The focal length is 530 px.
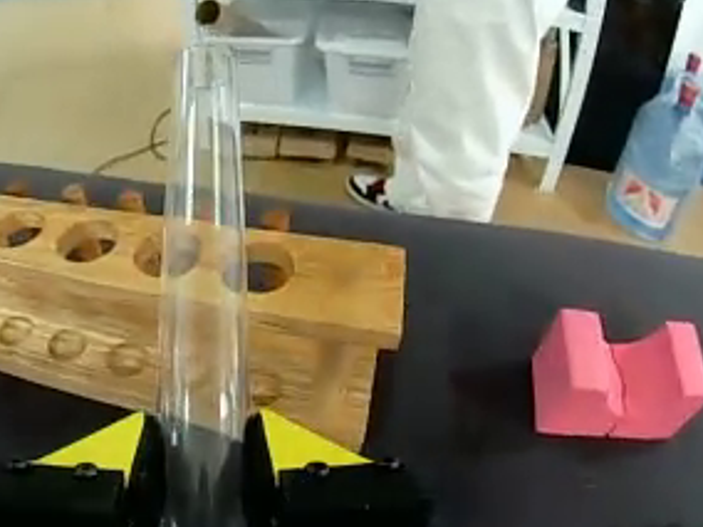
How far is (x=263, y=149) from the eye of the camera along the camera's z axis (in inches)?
63.13

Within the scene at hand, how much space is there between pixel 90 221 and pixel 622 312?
0.276m

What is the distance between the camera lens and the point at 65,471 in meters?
0.072

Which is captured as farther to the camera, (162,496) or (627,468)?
(627,468)

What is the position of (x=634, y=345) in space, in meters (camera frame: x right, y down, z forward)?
(0.142, 0.041, 0.229)

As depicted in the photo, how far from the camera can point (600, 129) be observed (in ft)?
5.270

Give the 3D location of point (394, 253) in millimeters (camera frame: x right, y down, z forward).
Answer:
(14, -3, 167)

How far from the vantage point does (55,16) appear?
2.496 metres

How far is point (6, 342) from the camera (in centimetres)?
20.2

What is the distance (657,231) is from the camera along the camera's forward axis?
1.452 metres

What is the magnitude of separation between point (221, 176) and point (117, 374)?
11.7 centimetres

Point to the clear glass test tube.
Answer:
[196,199]

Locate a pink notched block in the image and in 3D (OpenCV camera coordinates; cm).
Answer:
(620,374), at (13.0, 5.3, 22.2)

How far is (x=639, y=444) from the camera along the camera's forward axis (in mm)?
217

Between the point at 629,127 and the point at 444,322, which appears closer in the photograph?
the point at 444,322

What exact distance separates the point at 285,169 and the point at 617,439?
145.5cm

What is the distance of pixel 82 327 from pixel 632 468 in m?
0.265

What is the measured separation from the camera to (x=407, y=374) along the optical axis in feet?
0.775

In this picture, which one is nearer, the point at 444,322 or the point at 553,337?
the point at 553,337
